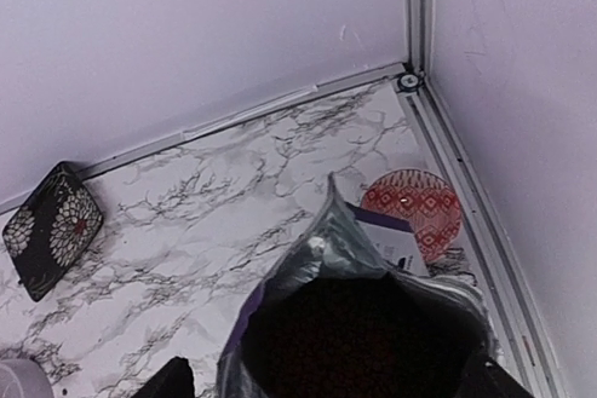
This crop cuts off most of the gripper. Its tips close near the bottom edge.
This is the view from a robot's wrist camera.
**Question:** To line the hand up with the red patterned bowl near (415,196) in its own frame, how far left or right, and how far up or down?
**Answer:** 11.4 centimetres to the right, 16.3 centimetres down

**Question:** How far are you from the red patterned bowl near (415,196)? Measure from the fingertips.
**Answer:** approx. 42.7 centimetres

